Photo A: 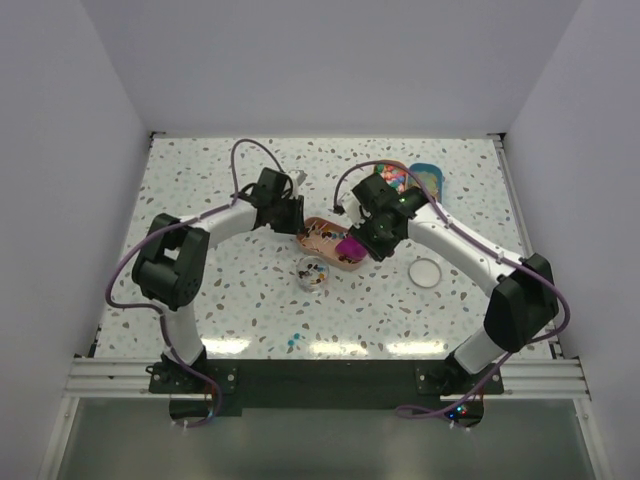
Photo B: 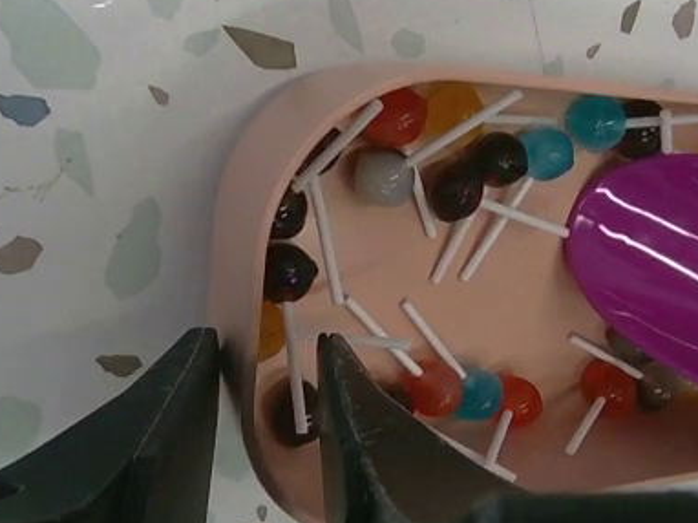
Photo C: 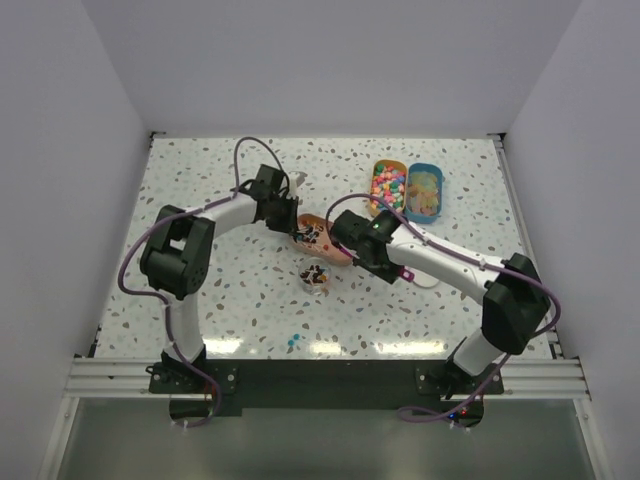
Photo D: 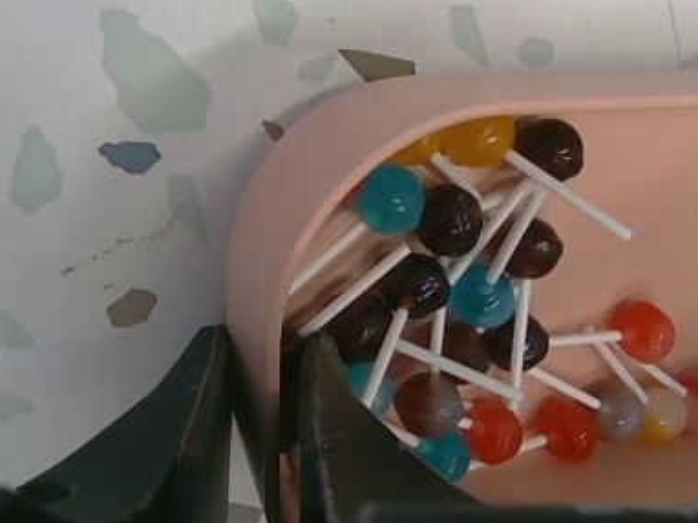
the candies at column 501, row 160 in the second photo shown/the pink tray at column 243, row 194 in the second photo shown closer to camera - the pink tray
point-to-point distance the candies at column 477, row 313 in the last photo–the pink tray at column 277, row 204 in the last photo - 0.058 meters
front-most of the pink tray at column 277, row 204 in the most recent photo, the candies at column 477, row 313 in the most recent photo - the pink tray
